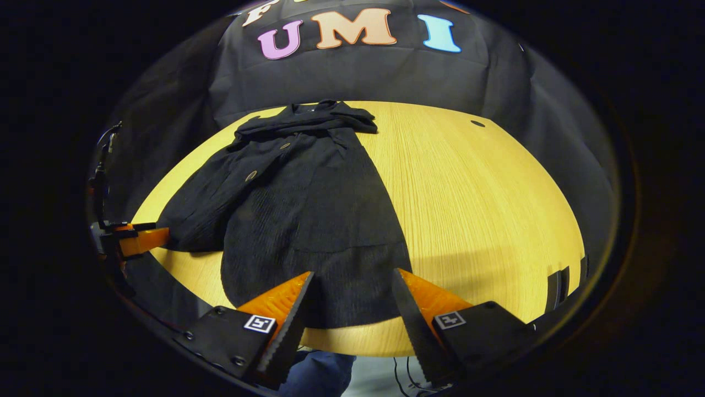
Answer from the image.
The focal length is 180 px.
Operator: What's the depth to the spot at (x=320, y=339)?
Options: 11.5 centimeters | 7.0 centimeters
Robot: 11.5 centimeters
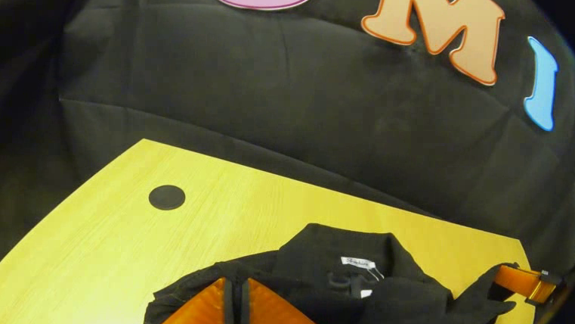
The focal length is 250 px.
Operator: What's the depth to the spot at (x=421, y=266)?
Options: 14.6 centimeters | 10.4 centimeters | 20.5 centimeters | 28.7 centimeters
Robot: 28.7 centimeters
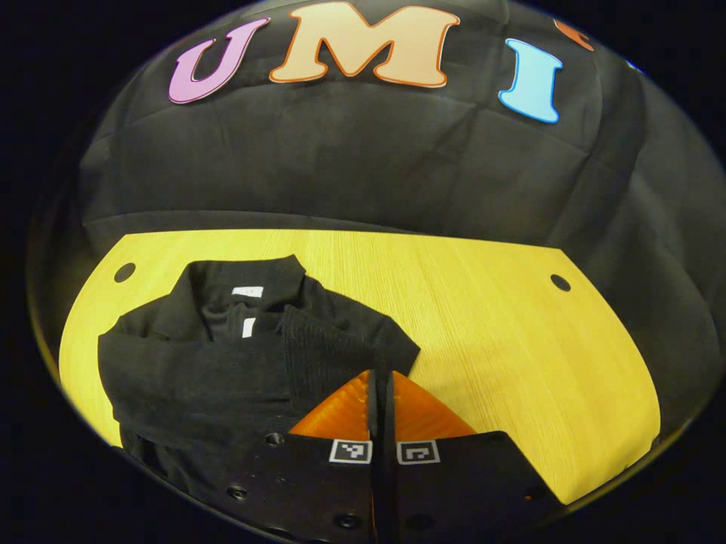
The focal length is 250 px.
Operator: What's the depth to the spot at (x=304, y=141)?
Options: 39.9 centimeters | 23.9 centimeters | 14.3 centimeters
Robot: 39.9 centimeters
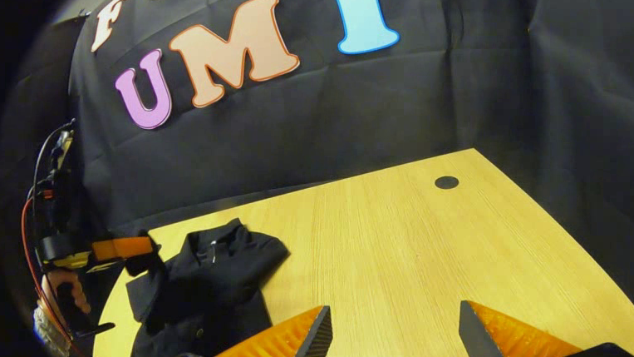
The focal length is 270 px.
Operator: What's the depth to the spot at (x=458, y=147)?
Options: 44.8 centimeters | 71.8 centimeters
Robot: 71.8 centimeters
